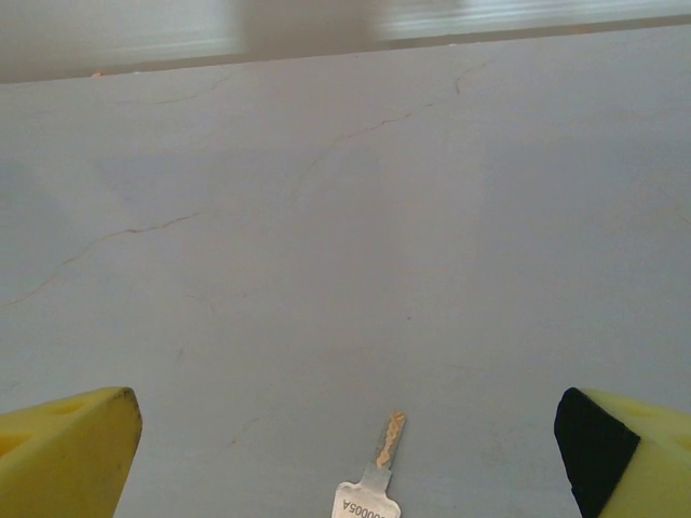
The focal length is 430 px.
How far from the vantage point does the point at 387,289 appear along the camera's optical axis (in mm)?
211

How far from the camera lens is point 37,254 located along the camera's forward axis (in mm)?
272

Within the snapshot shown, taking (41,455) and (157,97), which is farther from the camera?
(157,97)

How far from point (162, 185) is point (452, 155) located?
20.2 cm

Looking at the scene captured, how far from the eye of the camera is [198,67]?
42.6 centimetres

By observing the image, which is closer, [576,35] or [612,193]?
[612,193]

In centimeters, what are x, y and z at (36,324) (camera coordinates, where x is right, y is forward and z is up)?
(-17.0, 23.2, -3.6)

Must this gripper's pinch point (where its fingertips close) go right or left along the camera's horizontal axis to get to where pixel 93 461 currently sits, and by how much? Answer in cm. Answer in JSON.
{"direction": "left", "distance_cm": 4.8}

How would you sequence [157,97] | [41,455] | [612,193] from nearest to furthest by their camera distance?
[41,455] → [612,193] → [157,97]

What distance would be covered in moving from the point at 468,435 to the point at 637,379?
0.232 ft

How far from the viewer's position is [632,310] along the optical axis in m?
0.184

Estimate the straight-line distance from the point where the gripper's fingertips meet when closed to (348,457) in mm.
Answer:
81

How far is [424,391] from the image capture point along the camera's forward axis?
0.574 ft

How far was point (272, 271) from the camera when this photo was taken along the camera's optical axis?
9.10 inches

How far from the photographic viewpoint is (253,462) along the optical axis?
167 millimetres

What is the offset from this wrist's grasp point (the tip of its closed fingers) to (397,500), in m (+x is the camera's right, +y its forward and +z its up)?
(0.018, 0.056, -0.052)

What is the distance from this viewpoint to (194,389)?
192 mm

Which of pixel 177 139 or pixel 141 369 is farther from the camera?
pixel 177 139

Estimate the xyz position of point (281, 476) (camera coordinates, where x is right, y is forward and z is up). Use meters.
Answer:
(-0.024, 0.162, -0.083)

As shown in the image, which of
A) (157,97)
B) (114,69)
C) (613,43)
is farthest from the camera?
(114,69)

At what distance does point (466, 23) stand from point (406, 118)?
5.72 inches

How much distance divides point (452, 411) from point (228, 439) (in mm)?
92

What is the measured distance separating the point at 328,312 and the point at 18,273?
204 millimetres

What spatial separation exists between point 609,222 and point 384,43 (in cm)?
28.0

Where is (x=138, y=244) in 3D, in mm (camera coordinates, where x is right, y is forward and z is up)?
(-127, 263, 9)

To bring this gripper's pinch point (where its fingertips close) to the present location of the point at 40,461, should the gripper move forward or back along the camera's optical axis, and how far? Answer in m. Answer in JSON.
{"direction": "back", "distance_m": 0.028}

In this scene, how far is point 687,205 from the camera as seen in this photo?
0.710ft
